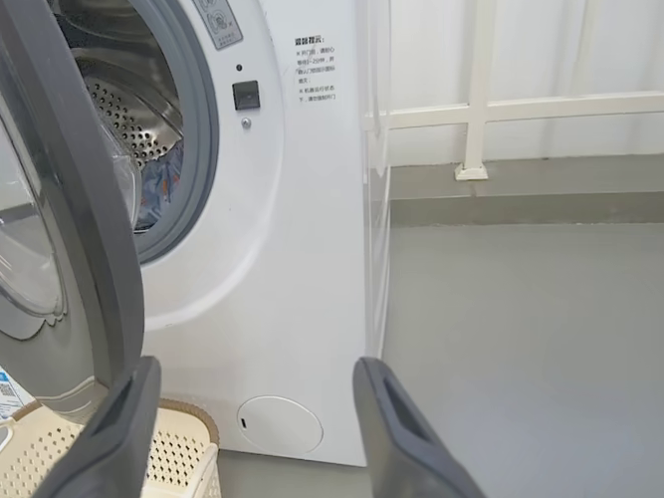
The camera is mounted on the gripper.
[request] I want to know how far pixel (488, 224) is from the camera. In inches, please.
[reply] 46.3 inches
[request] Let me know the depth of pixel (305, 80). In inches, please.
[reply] 14.7 inches
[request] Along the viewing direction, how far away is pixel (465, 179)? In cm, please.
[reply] 116.2 centimeters
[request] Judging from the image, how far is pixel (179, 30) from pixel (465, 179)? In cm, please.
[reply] 88.3 centimeters
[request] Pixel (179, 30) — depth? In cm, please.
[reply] 37.5 centimeters
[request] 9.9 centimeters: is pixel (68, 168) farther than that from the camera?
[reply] Yes
